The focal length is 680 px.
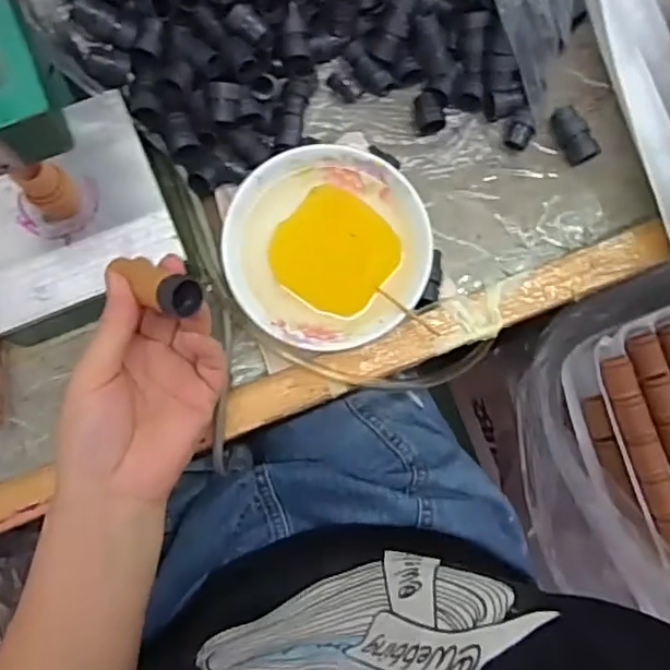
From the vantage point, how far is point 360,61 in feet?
1.542

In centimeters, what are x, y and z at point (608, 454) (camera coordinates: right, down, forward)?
(23.8, 10.4, 58.8)

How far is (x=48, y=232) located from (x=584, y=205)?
36.3cm

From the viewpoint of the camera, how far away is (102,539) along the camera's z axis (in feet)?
1.114

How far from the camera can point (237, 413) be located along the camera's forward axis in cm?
42.8

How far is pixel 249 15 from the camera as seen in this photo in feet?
1.389

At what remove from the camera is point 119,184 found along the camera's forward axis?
0.467 meters

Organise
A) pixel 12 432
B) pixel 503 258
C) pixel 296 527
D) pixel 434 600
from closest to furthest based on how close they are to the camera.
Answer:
pixel 434 600 → pixel 12 432 → pixel 503 258 → pixel 296 527

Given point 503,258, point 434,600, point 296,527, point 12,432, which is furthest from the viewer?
point 296,527

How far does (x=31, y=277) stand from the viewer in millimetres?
414

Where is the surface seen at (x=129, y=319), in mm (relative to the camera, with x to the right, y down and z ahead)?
(-103, -8, 338)

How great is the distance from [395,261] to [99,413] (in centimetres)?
21.3

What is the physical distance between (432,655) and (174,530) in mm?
252

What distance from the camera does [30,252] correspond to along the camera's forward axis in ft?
1.359

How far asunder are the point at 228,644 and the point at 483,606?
6.00 inches

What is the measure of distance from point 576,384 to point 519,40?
303 mm

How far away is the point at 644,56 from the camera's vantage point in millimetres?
485

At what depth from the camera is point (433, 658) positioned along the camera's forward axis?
0.960ft

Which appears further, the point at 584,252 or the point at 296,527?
the point at 296,527

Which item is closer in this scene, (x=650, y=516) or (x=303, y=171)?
(x=303, y=171)

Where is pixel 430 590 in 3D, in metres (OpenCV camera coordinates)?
(0.046, 0.123, 0.323)

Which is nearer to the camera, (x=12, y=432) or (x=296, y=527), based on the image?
(x=12, y=432)

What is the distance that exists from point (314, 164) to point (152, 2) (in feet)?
0.461
